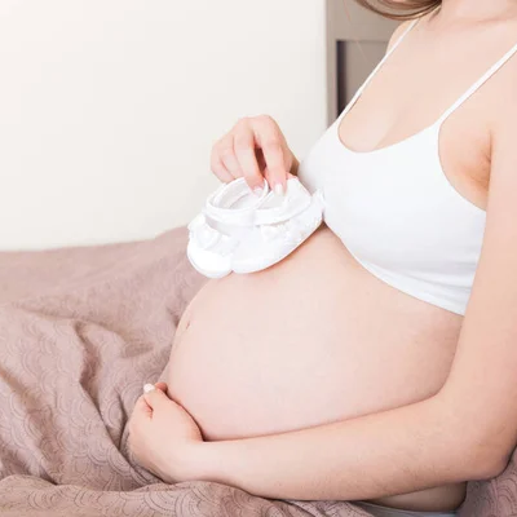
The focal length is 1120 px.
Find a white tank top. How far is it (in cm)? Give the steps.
Pixel: (405, 203)
Endpoints: (407, 27), (410, 294)
Size in pixels = √((410 − 407)² + (294 − 27)²) = 267 px
True size ≈ 20.4 cm
Distance from the camera = focal length × true size / size in pixels = 1120 × 20.4 / 267 = 85.6 cm
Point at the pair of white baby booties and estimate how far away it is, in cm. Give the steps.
Pixel: (251, 226)
Endpoints: (188, 251), (322, 200)
Size in pixels = √((322 − 188)² + (251 − 200)²) = 143 px
True size ≈ 12.2 cm
Distance from the camera = focal length × true size / size in pixels = 1120 × 12.2 / 143 = 95.6 cm
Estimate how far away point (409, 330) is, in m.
0.87
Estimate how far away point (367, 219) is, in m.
0.88
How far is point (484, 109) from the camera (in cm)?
82.0
